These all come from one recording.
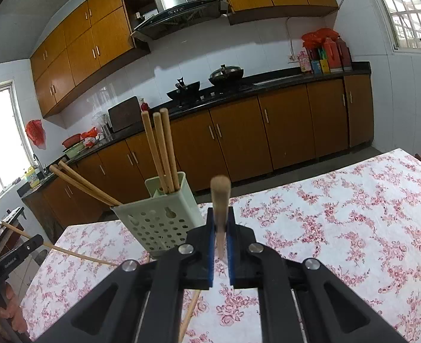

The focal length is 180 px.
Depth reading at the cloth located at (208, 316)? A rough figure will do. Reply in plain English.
Looking through the camera, the cloth located at (208, 316) is about 197 mm away.

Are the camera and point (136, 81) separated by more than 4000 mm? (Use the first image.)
No.

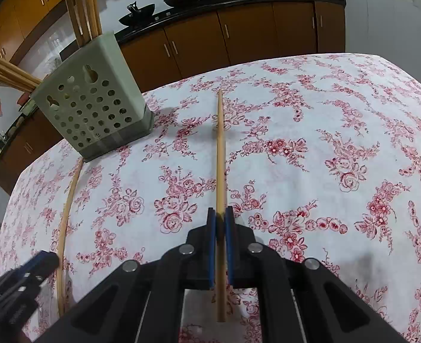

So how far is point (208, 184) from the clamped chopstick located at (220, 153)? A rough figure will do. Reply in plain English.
From point (208, 184) to the clamped chopstick located at (220, 153) it is 32 mm.

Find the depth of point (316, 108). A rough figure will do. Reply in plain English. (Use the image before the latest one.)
Point (316, 108) sits 1232 mm from the camera.

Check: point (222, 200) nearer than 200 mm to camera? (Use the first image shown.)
Yes.

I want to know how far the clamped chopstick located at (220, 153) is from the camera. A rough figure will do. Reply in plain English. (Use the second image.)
The range from the camera to the clamped chopstick located at (220, 153) is 166 mm.

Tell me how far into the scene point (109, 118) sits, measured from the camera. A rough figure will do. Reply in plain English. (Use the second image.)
Point (109, 118) is at a depth of 200 mm.

